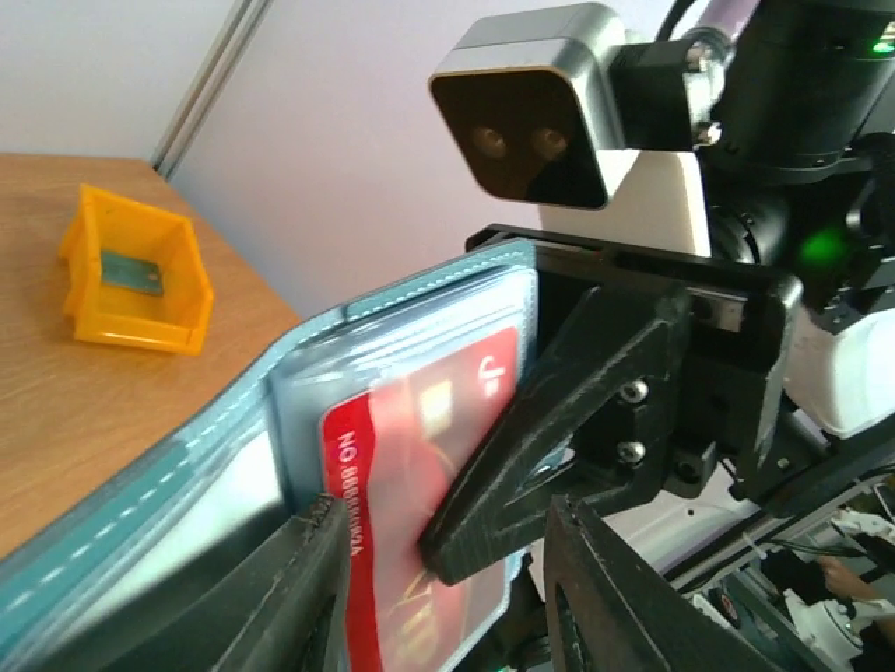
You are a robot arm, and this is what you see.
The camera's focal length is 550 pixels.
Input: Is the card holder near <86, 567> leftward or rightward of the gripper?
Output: Left.
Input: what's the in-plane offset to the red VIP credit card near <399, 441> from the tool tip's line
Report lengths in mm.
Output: 9 mm to the left / 9 mm up.
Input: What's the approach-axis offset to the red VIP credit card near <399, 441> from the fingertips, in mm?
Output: About 11 mm.
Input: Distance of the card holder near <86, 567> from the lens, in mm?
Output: About 69 mm.
